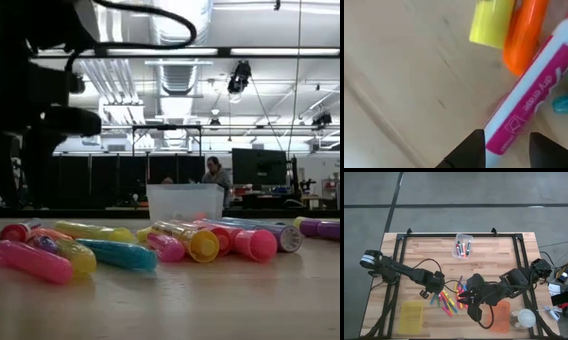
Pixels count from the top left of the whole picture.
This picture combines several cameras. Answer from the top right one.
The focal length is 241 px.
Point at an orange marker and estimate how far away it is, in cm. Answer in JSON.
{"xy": [530, 16], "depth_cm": 11.8}
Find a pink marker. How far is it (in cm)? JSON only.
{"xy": [545, 83], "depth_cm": 11.6}
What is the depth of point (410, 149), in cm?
15.3
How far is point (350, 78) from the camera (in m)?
0.15
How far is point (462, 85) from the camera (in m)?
0.14
